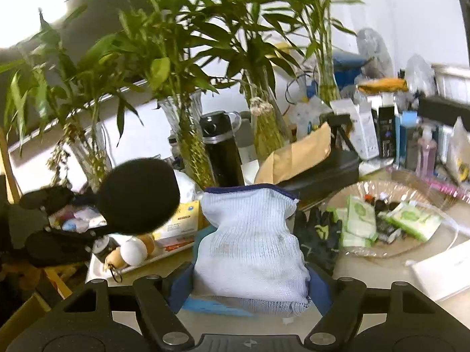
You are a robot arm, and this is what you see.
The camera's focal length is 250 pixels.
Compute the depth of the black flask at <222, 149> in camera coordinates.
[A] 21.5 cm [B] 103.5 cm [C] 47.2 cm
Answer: [C]
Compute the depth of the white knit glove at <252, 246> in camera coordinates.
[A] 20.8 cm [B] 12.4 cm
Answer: [B]
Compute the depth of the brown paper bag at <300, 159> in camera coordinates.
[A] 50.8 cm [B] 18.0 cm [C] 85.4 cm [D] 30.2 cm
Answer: [A]
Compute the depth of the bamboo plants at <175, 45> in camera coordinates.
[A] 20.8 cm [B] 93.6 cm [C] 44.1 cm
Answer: [C]
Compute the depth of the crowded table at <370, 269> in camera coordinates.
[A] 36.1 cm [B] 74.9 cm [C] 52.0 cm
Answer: [A]
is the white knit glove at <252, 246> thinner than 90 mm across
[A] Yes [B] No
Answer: [A]
